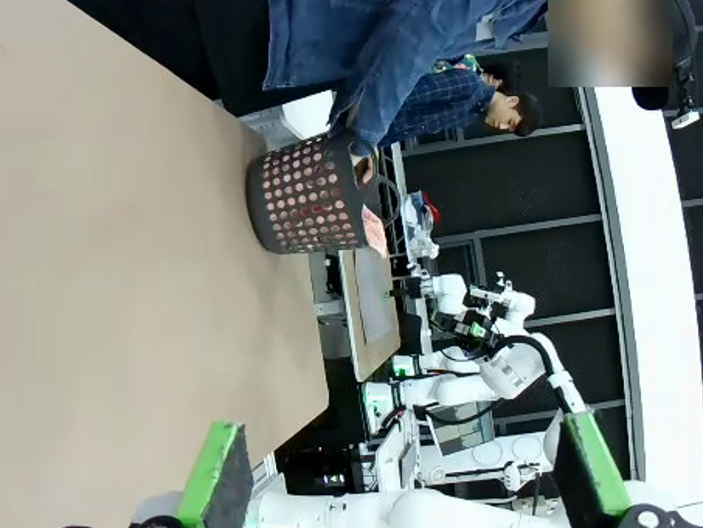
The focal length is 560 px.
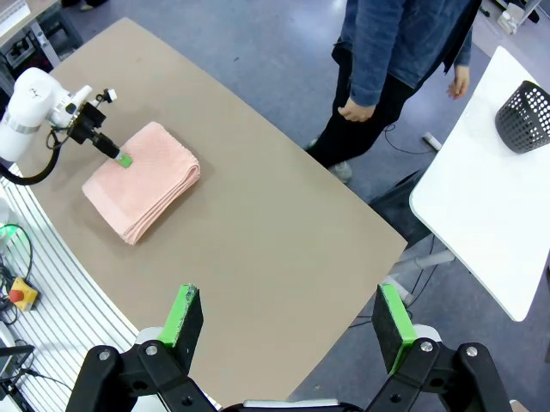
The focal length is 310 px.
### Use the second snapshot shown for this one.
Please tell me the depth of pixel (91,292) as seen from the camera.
0.8 meters.

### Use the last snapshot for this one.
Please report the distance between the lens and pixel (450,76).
2.2 meters, roughly.

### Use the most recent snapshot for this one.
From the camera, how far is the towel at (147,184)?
0.7 meters, roughly.

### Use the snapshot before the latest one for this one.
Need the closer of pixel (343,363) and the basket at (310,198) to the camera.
the basket at (310,198)

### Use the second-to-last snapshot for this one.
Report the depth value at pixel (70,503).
Its depth is about 0.4 meters.

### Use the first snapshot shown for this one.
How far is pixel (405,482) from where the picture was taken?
Maybe 2.5 meters.

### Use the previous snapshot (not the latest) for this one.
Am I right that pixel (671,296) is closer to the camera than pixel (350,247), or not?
No

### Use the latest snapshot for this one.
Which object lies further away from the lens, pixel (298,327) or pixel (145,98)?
That's pixel (145,98).

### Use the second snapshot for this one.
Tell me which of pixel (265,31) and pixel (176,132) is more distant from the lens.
It would be pixel (265,31).

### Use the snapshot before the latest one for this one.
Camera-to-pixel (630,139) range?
The depth is 3.9 meters.

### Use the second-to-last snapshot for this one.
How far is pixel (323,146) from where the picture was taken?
Close to 1.0 meters.

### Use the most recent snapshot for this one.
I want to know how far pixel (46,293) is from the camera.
About 0.7 meters.

